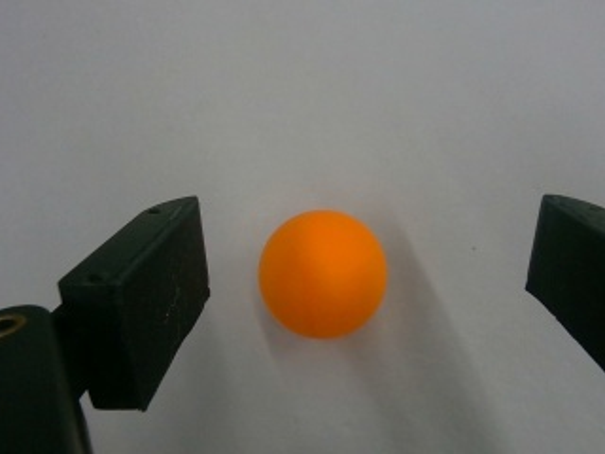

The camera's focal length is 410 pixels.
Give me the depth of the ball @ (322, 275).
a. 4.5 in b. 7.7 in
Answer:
a
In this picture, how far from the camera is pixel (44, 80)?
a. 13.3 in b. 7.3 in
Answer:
b
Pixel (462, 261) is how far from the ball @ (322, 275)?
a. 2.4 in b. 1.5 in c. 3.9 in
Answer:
a
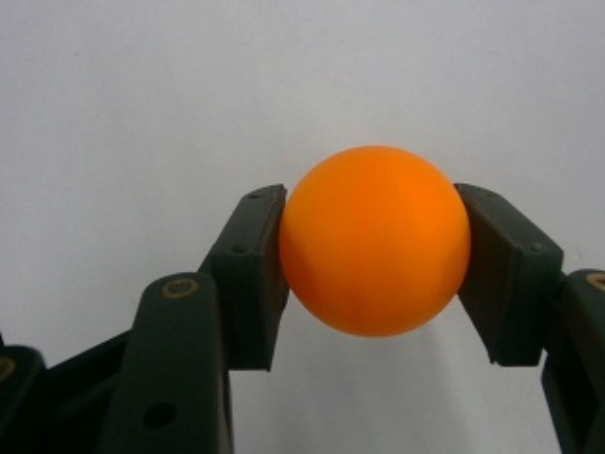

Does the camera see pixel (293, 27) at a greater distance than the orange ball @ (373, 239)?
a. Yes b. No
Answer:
a
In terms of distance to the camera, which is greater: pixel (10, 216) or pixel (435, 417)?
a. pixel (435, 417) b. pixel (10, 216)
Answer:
b
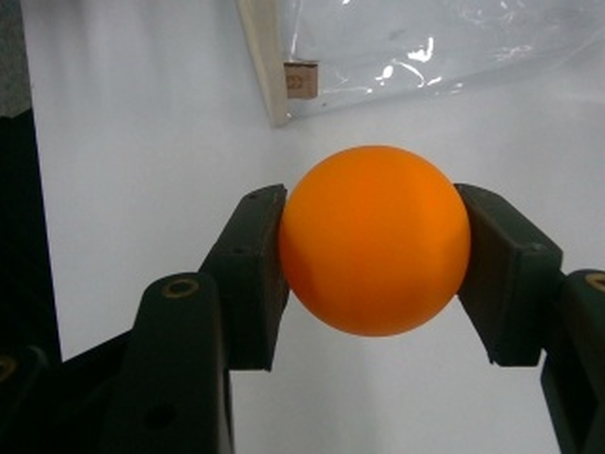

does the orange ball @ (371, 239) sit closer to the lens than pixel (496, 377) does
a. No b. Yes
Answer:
b
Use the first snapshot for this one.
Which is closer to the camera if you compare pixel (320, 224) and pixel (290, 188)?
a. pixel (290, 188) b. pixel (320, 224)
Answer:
b
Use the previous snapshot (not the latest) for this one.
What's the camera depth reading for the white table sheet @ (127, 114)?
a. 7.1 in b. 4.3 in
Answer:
a
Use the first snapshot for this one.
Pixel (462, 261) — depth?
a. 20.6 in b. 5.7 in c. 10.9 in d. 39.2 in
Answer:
b
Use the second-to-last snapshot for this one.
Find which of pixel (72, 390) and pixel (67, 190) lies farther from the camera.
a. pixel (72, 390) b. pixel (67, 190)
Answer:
b
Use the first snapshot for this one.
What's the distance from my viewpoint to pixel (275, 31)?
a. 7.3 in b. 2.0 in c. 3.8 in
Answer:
a
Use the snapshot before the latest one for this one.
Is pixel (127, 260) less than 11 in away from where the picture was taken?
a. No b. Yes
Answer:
b
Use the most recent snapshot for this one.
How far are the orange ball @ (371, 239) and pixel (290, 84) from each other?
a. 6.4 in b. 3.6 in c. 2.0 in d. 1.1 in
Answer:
a
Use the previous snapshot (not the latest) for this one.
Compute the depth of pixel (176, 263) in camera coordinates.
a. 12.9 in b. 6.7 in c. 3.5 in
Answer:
b
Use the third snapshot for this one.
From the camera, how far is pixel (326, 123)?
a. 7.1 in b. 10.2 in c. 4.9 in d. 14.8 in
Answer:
b
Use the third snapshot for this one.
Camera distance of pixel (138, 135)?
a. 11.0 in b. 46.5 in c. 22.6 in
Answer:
a
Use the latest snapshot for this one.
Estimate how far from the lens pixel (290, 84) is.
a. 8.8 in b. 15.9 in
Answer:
a
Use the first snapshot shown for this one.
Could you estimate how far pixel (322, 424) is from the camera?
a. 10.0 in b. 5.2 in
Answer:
b
